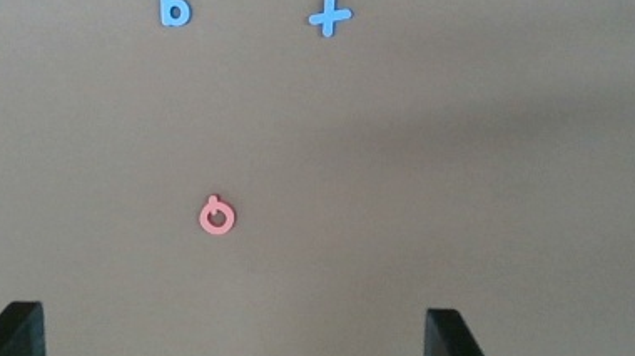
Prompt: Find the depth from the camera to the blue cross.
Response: Somewhere near 58.3 centimetres.

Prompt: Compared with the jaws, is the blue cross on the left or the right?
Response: Looks like right.

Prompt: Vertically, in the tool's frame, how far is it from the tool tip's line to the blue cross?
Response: 9.5 centimetres up.

